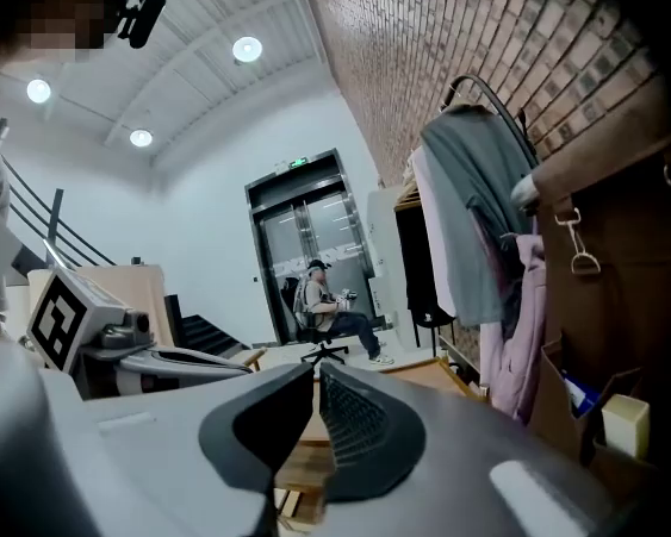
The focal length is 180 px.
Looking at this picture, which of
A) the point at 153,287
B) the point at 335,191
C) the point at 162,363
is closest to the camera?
the point at 162,363

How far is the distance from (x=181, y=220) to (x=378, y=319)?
182.95 inches

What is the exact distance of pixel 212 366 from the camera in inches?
4.80

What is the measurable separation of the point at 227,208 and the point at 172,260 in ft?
6.304

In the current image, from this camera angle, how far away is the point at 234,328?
3137mm

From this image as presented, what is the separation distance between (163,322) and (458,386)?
10.279 feet

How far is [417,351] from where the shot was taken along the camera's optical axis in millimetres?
1814

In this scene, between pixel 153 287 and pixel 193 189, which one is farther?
pixel 193 189

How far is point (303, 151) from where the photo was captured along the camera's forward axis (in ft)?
9.749

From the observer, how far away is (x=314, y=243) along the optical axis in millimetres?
3151

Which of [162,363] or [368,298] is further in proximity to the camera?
[368,298]

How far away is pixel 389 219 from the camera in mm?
1887

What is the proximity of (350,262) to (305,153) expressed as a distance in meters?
2.172

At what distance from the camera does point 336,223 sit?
3100mm

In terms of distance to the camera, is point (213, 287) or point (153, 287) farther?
point (213, 287)

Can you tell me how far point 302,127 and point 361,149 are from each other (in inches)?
49.85

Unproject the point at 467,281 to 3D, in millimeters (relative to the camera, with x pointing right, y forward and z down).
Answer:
(291, 355, 27)

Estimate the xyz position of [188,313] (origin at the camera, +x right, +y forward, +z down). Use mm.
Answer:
(-3256, 3199, 1009)

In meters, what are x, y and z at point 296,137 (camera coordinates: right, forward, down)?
(-0.700, 2.976, -2.525)

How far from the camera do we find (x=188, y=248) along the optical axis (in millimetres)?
3197

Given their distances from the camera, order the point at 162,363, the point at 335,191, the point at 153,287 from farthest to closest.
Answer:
the point at 335,191 > the point at 153,287 > the point at 162,363

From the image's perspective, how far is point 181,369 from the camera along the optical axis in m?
0.092

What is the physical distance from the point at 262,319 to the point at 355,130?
12.831 feet
